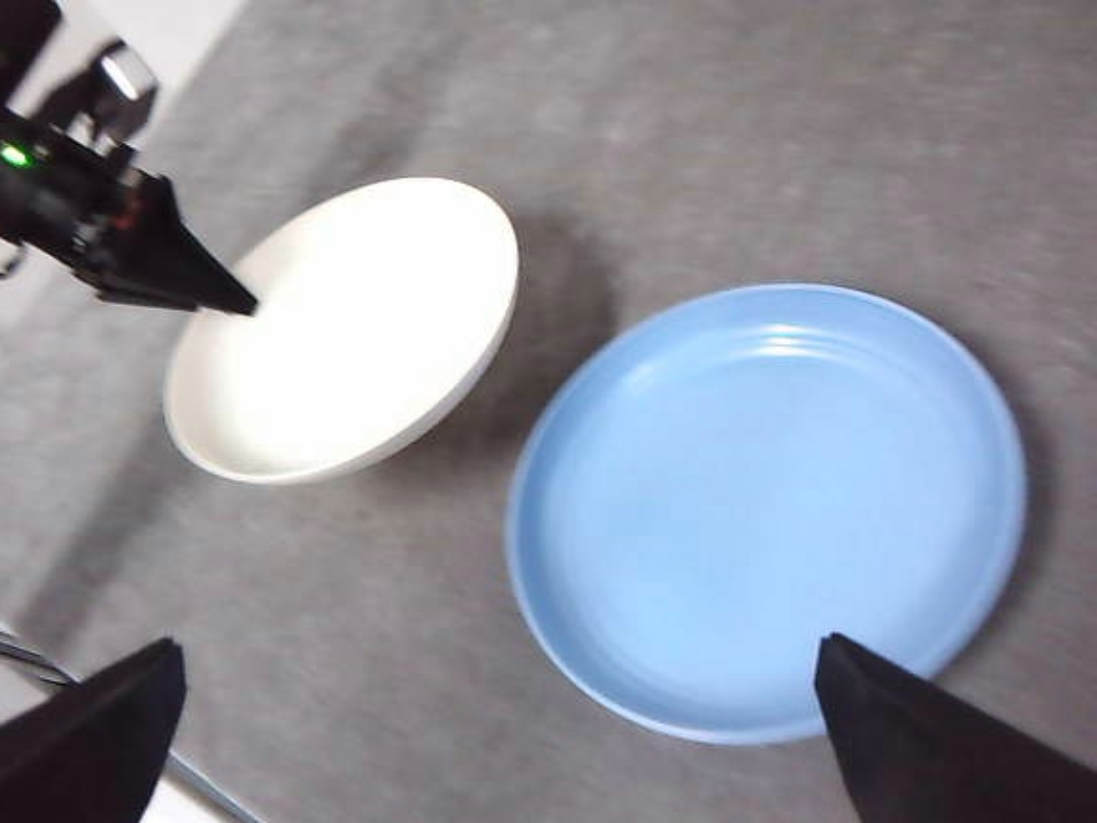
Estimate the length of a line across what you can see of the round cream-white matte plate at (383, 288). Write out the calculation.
True size ≈ 18.9 cm
Edges: (211, 470), (486, 195)
Size in the image = √((486 − 211)² + (470 − 195)²) = 389 px
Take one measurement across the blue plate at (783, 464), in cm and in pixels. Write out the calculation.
True size ≈ 20.0 cm
Edges: (532, 630), (996, 390)
Size in the image = √((996 − 532)² + (630 − 390)²) = 522 px
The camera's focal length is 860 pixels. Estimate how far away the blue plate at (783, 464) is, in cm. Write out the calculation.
Depth = focal length × true size ÷ size in the image = 860 × 20.0 ÷ 522 = 33.0 cm
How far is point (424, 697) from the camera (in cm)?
39.9
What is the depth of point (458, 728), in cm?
38.4
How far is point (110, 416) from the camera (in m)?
0.621
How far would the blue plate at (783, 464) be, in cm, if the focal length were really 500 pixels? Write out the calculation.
Depth = focal length × true size ÷ size in the image = 500 × 20.0 ÷ 522 = 19.2 cm
